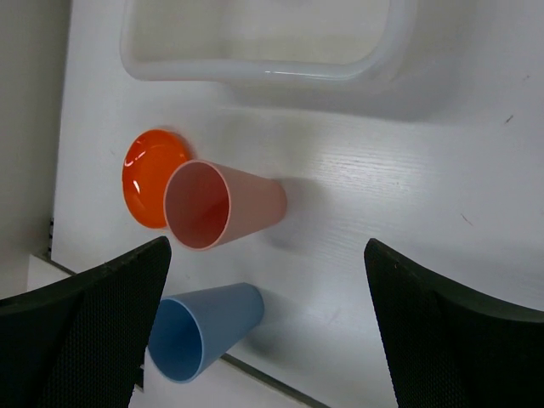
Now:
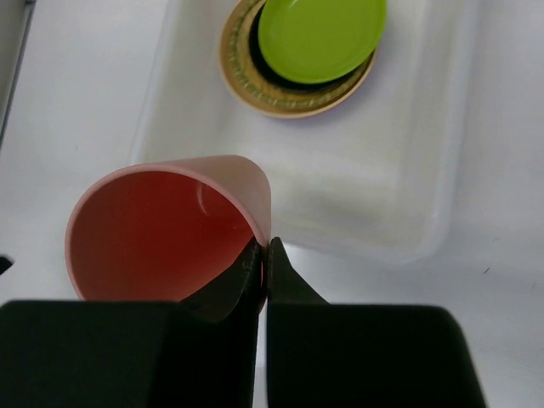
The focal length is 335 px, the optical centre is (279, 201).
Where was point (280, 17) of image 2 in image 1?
out of view
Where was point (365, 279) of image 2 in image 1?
[365, 145]
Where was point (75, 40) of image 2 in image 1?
out of view
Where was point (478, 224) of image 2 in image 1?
[504, 64]
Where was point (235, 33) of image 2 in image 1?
out of view
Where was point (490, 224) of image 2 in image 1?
[521, 61]
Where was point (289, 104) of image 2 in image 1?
out of view
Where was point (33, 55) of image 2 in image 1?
out of view
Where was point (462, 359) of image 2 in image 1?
on the gripper
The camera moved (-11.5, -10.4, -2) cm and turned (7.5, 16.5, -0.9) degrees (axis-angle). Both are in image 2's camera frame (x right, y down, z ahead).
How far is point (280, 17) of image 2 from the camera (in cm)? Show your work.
In image 1: out of view, so can't triangulate
Depth ≈ 40.8 cm
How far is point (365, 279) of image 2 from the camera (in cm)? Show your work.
In image 1: (365, 145)
Lens distortion: small
Without the rotation = (365, 145) rotated by (-7.5, -16.5, 0.9) degrees = (267, 191)
Shift in x = 267 − 365 = -98 px
Pixels from centre = 267 − 279 = -12 px
Depth = (focal length × move right − pixels from centre × move ahead) ÷ shift = (335 × (-11.5) − (-12) × (-2)) ÷ (-98) = (-3852.5 − 24) ÷ (-98) = -3876.5 ÷ (-98) = 39.6 cm
